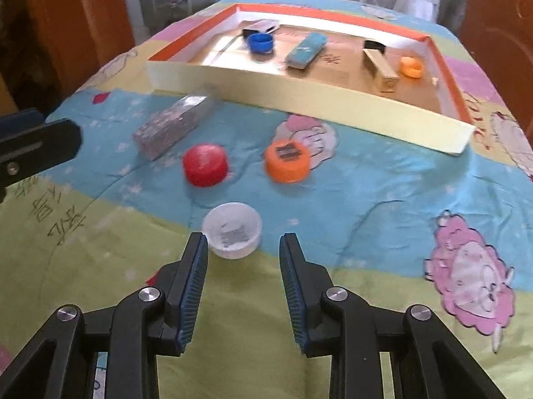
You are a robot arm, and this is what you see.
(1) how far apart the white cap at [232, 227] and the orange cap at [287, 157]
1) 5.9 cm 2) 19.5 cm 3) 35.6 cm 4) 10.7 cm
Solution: 1)
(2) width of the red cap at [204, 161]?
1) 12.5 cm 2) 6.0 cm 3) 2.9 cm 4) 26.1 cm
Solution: 3)
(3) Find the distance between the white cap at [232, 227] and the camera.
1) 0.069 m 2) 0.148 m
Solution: 2)
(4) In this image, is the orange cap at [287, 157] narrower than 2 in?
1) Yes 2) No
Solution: 1)
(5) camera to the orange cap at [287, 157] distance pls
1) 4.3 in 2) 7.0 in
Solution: 2)
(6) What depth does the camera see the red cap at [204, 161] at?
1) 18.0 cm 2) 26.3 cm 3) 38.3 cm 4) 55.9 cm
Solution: 1)
